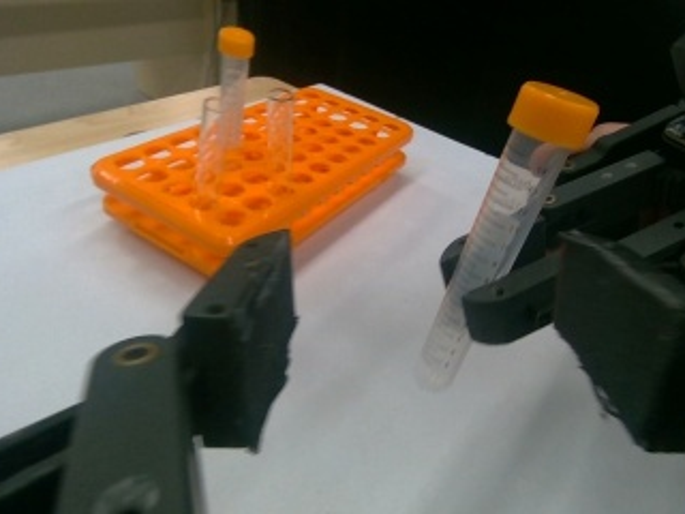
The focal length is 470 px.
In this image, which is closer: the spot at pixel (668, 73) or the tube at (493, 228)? tube at (493, 228)
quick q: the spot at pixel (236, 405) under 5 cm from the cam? No
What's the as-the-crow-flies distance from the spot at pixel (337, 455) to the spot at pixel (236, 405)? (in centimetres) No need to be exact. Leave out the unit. 17
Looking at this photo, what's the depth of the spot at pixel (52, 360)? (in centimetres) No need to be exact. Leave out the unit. 25
